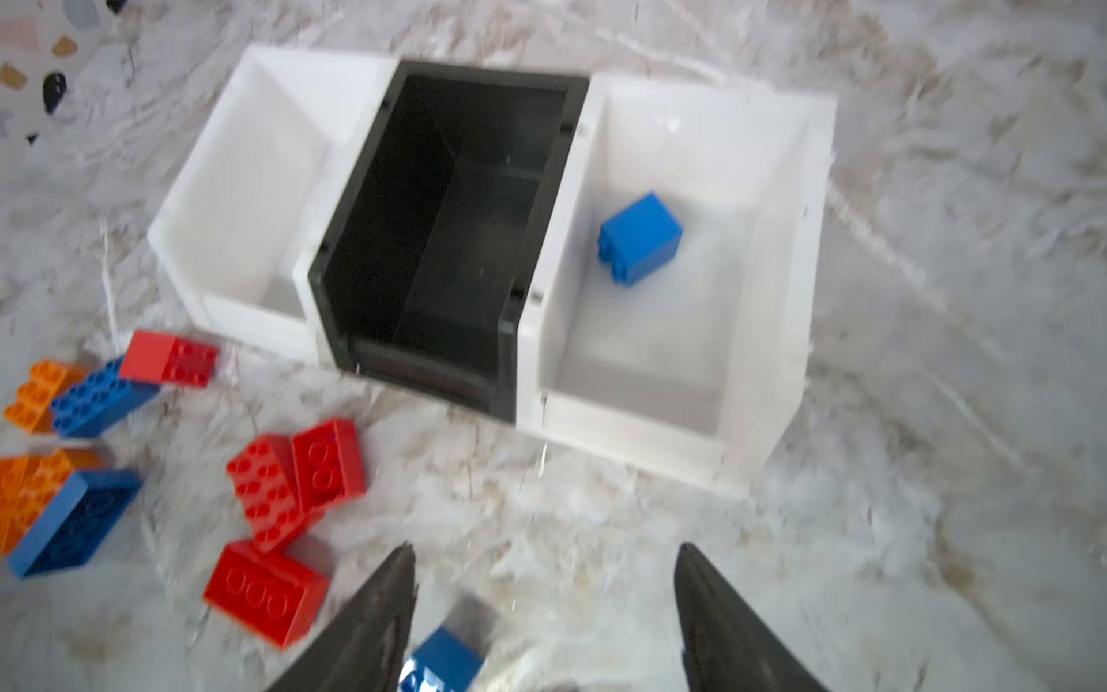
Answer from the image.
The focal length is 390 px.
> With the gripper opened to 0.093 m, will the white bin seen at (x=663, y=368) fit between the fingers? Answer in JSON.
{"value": false}
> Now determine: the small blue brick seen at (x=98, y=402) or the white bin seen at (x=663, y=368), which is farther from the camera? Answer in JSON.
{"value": "small blue brick"}
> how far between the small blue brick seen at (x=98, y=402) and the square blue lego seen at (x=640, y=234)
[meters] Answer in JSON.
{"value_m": 0.400}
